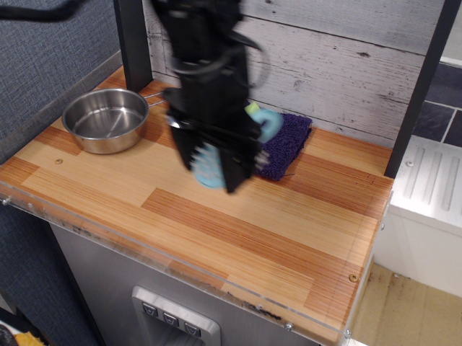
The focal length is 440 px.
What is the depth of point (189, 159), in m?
0.38
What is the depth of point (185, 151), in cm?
36.7
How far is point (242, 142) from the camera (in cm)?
32.0
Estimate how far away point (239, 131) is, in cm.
30.9
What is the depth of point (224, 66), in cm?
29.7
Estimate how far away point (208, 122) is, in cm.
32.0
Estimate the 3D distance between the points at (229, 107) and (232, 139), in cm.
2.5
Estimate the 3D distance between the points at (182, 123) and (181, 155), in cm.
3.4
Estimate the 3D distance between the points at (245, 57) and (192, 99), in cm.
4.9
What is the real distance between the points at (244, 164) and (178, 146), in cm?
6.7
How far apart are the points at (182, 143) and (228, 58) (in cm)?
8.8
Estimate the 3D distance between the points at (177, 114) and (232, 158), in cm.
6.8
